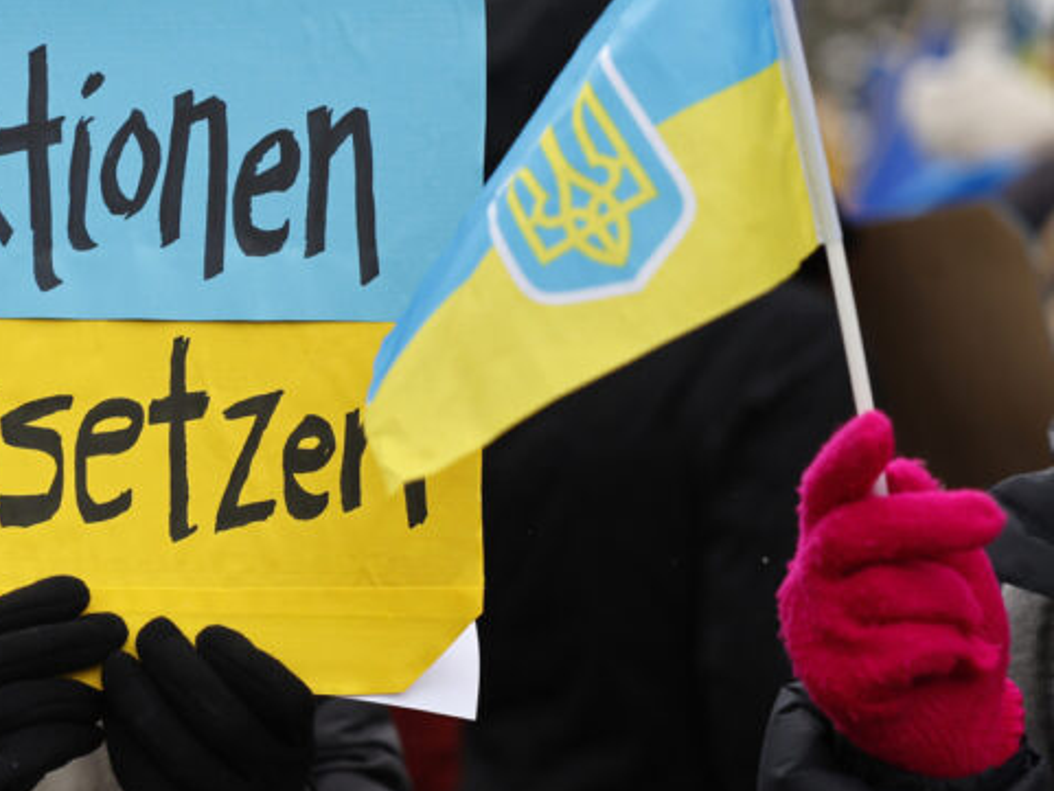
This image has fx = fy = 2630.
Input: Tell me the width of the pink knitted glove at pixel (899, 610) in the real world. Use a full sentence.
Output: The real width of the pink knitted glove at pixel (899, 610) is roughly 0.089 m.
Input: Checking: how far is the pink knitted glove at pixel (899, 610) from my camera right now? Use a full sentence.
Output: The pink knitted glove at pixel (899, 610) sits 1.061 m from the camera.
